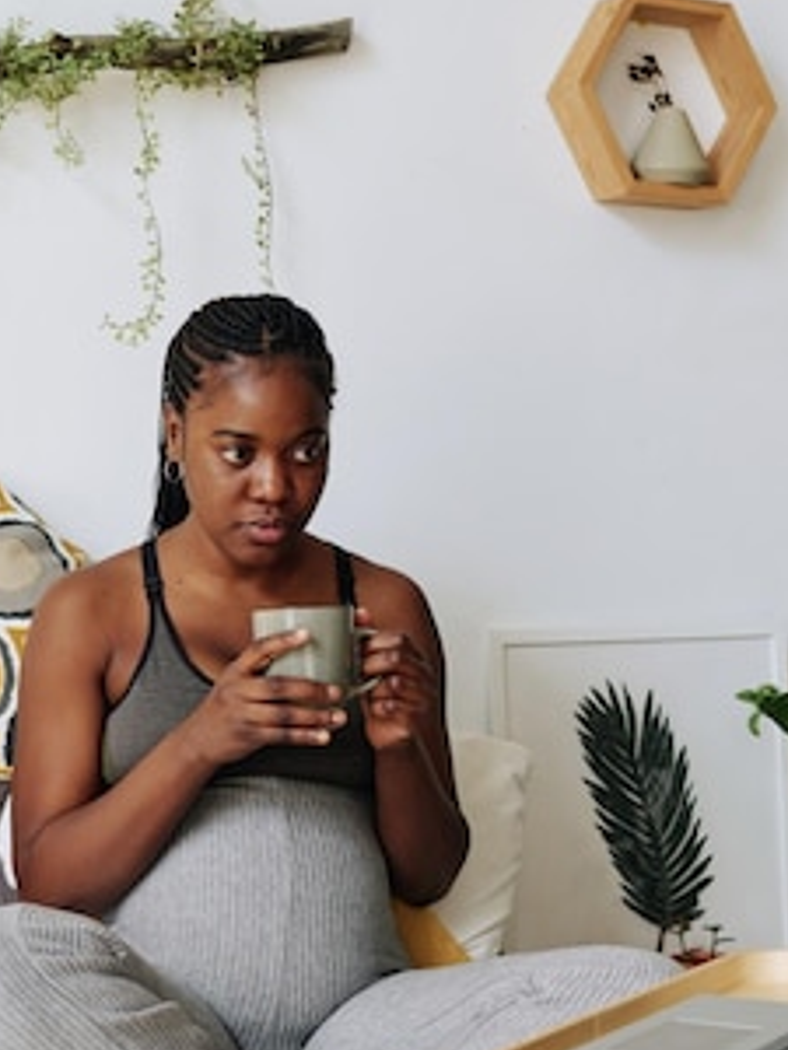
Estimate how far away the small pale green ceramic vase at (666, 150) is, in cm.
313.5
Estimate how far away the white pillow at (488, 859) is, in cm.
262.7
